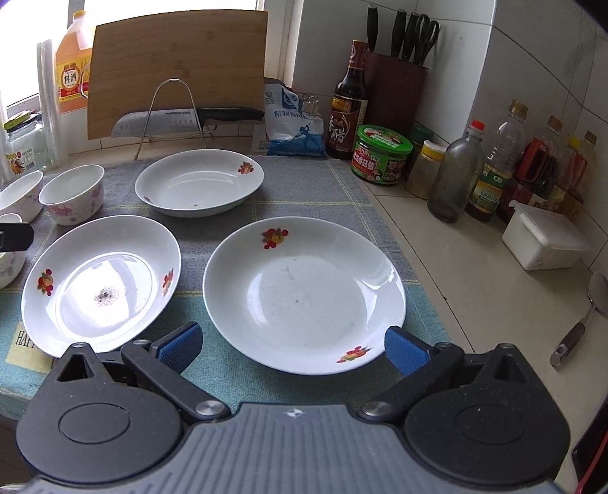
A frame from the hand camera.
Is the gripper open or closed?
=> It is open.
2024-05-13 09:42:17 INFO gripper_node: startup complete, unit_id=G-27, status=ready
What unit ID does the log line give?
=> The log line gives the unit ID as G-27.
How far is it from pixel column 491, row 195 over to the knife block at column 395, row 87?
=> The distance is about 0.263 metres.
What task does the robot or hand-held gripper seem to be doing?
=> Probably picking up or arranging dishes.
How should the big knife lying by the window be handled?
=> Hold it by the handle and keep the blade pointed away from people.
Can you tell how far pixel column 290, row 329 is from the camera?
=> The camera is 0.233 metres from pixel column 290, row 329.
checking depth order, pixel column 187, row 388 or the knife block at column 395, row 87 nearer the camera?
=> That would be pixel column 187, row 388.
